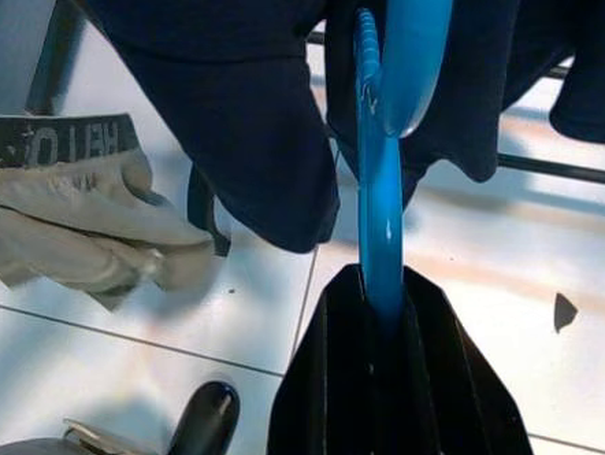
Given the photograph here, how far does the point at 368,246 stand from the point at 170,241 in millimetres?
362

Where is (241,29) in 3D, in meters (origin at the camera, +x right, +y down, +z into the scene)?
(-0.015, -0.049, 0.137)

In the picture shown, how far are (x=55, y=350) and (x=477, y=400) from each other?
0.752 meters

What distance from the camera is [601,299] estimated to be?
637 millimetres

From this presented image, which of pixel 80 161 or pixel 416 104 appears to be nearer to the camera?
pixel 416 104

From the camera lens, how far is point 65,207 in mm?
317

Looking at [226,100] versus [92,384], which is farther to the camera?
[92,384]

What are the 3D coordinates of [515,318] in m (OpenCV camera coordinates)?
(0.253, 0.108, 0.647)

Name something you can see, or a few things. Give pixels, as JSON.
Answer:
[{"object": "bare blue hanger", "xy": [379, 162]}]

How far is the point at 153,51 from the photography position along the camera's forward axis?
0.475ft

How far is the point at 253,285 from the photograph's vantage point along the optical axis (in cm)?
70.6

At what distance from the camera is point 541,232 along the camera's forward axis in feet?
2.170

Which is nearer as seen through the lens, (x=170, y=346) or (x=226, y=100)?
(x=226, y=100)

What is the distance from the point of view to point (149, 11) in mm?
130

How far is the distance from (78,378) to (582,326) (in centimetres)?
62.1

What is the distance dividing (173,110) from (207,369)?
1.859 ft

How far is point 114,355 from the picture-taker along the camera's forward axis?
28.16 inches

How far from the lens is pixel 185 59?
145 mm
